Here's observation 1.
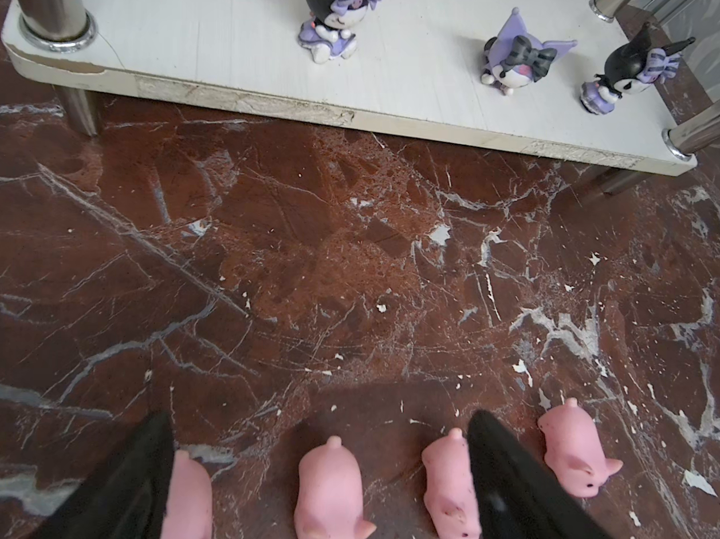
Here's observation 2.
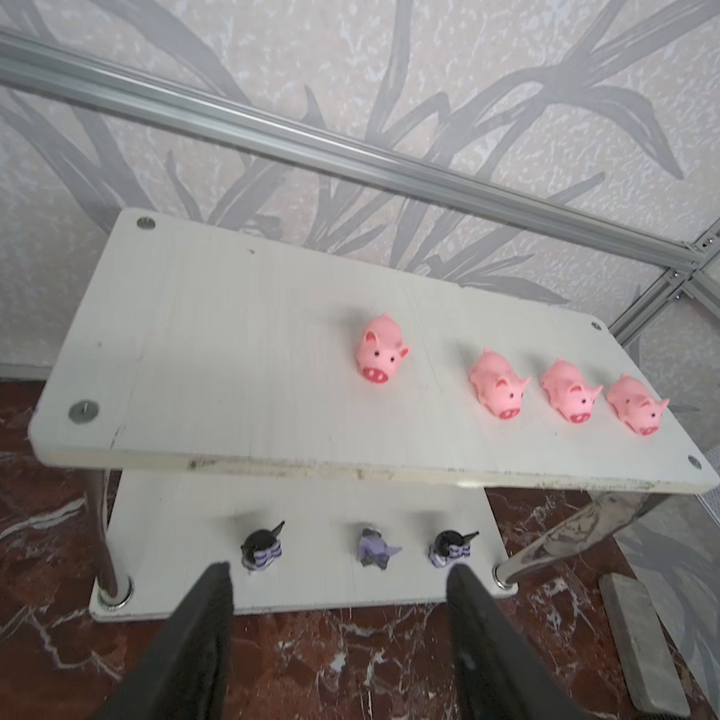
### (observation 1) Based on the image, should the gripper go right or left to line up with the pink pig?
right

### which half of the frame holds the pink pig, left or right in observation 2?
right

